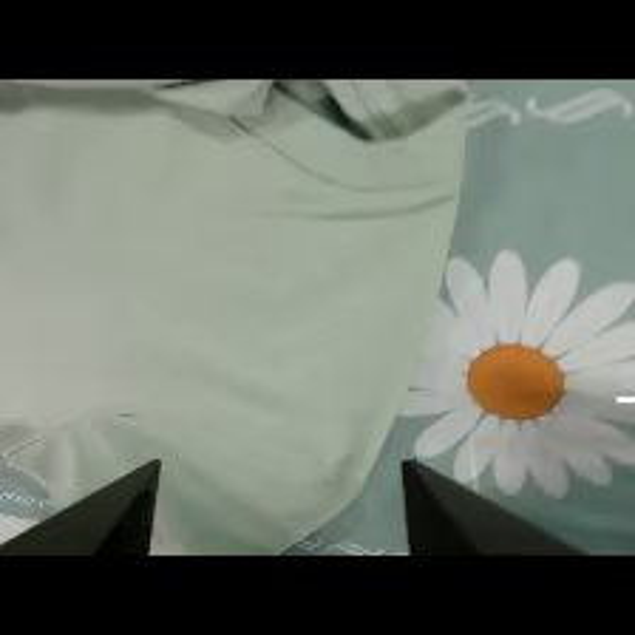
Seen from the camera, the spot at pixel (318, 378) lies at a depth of 31.7 centimeters.
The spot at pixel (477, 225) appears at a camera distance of 25.5 centimeters.
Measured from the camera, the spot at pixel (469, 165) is 24.6 centimeters away.
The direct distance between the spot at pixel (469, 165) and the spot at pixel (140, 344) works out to 18.9 centimeters.
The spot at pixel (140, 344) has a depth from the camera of 34.7 centimeters.
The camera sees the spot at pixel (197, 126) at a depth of 27.6 centimeters.
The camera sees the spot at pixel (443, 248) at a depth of 26.4 centimeters.
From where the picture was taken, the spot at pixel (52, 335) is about 36.3 centimeters away.
